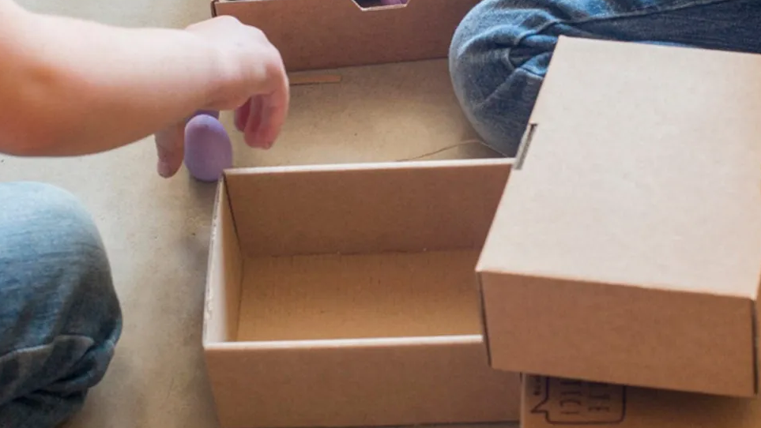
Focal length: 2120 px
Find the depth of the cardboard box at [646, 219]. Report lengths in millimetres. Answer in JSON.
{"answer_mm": 799}
